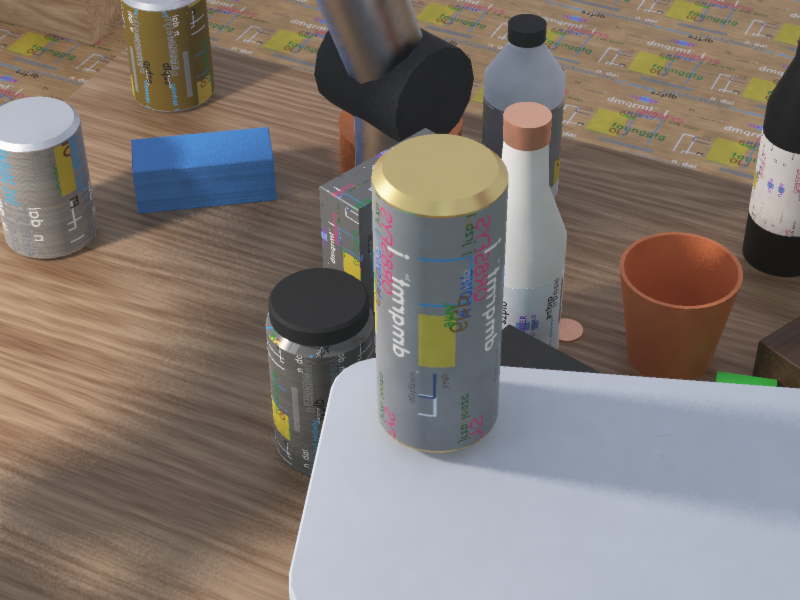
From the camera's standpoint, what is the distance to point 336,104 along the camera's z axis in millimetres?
1148

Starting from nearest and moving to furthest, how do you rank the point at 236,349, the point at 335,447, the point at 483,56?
the point at 335,447 < the point at 236,349 < the point at 483,56

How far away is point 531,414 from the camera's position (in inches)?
26.81

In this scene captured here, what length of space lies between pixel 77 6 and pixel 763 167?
2.35 m

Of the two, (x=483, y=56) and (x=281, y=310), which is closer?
(x=281, y=310)

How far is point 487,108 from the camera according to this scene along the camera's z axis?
1229 mm

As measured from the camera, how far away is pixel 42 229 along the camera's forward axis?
1.20 m

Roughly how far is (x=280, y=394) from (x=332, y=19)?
0.26 metres

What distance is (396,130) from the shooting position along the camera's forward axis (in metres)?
1.09

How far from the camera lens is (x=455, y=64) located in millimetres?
1105

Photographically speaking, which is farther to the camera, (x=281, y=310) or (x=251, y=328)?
(x=251, y=328)

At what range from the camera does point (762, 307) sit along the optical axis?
1.17 meters

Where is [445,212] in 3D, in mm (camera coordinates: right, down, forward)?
(17, -33, 577)

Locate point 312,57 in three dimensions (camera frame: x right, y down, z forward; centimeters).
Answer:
(-18.5, -51.2, 325.4)

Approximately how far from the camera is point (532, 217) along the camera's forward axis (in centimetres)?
98.8

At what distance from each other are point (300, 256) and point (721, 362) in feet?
1.11

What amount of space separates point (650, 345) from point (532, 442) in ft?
1.43
